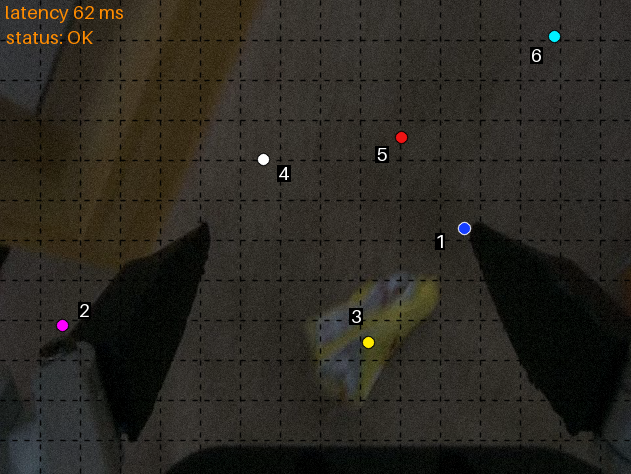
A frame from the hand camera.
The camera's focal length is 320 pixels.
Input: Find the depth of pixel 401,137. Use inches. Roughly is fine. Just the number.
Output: 11
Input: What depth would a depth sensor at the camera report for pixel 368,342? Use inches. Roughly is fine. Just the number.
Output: 10
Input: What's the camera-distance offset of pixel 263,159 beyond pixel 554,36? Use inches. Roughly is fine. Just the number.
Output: 6
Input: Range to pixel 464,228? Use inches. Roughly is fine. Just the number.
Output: 9
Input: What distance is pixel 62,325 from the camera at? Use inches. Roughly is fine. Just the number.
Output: 20
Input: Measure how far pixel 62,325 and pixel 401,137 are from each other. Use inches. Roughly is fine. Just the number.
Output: 22
